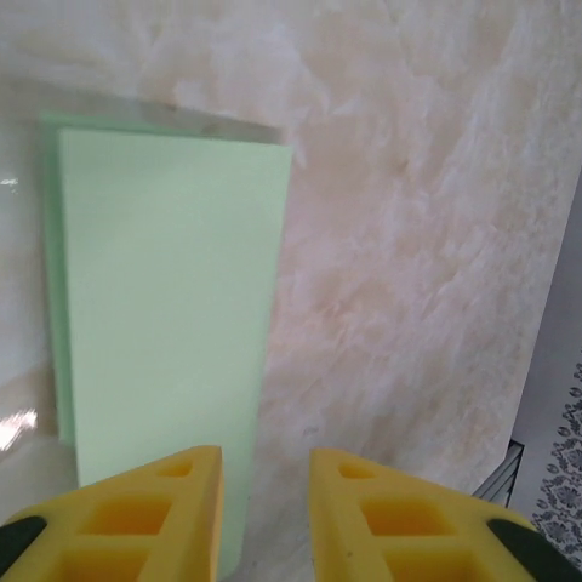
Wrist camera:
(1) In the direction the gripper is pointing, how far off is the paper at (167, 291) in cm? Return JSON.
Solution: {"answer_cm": 8.0}
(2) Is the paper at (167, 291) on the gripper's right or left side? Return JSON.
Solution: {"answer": "left"}
